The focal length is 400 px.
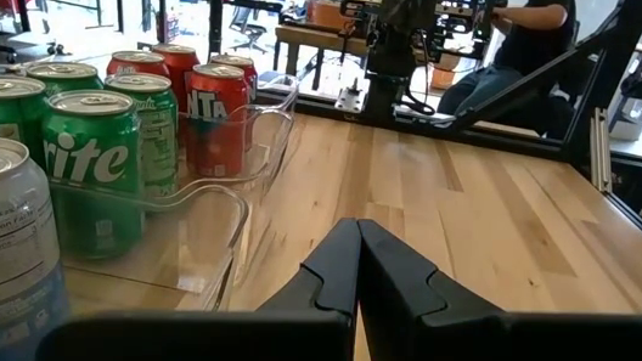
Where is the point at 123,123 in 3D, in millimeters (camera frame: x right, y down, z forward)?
(-151, -44, 298)

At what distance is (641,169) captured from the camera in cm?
70.5

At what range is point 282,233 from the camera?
38.1 centimetres

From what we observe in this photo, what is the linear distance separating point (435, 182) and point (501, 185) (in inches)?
4.15

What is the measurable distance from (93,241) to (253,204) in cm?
15.5

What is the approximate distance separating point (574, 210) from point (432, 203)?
0.20 metres

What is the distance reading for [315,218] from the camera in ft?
1.37

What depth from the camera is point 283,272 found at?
0.34m

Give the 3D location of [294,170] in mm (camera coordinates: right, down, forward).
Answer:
(-33, -13, 503)

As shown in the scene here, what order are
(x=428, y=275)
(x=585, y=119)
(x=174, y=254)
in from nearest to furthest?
(x=428, y=275) < (x=174, y=254) < (x=585, y=119)

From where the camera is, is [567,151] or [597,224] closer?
[597,224]

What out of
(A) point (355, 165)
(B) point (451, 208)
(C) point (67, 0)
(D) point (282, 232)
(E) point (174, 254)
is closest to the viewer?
(E) point (174, 254)

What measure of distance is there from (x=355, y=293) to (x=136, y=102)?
332 mm

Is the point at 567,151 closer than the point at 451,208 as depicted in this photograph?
No

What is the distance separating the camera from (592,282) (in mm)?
391

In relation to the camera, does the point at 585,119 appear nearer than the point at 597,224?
No

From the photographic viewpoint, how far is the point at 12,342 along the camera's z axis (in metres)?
0.21

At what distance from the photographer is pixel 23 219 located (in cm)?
19.7

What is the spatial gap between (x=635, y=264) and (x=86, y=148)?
1.807ft

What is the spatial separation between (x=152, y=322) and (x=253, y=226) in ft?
1.16

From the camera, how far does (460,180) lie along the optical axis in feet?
1.81

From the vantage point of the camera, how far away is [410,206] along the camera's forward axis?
47.0 cm

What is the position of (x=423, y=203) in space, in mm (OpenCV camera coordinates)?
(125, 28, 481)
